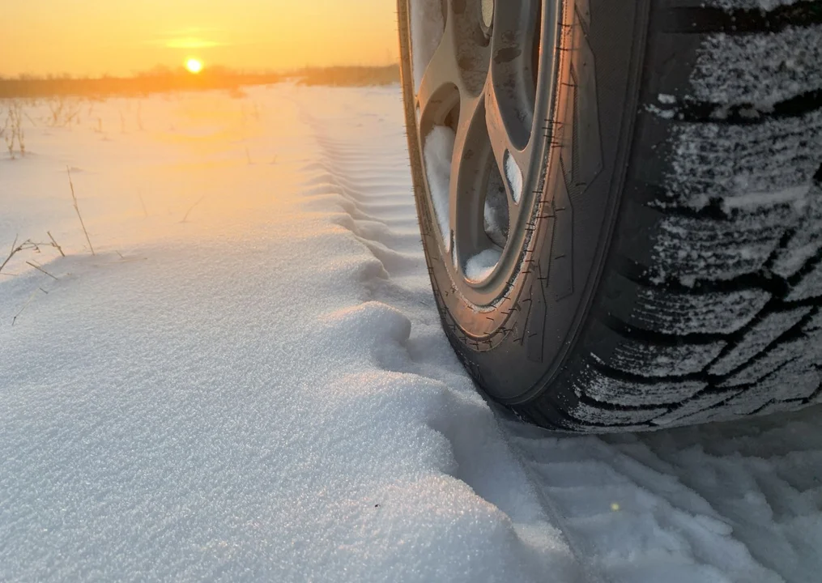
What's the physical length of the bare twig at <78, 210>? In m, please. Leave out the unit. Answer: 0.23
